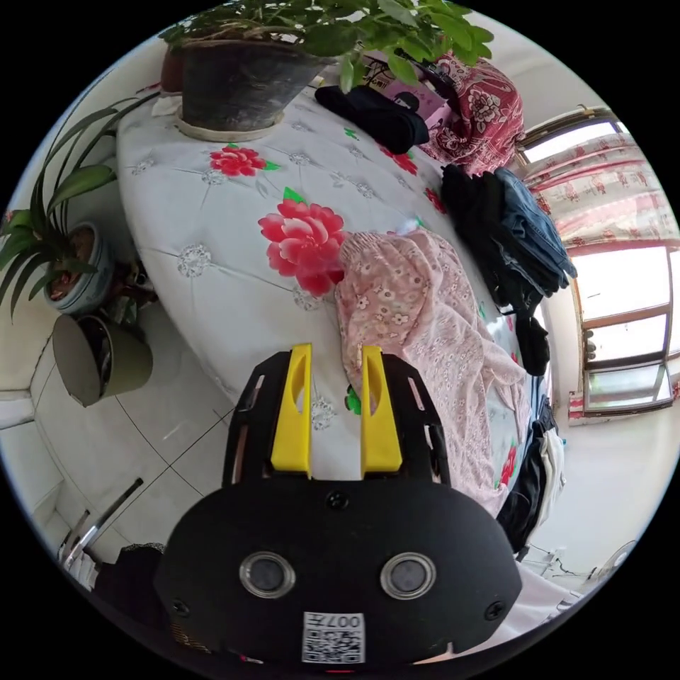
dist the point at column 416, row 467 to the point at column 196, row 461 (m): 1.054
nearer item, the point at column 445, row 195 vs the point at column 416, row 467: point at column 416, row 467
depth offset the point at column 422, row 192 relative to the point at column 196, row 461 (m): -0.338
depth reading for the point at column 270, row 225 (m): 0.175
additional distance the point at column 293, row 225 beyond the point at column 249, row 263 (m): 0.029
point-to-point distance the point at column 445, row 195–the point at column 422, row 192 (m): 0.069
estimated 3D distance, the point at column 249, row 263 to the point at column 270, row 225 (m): 0.052
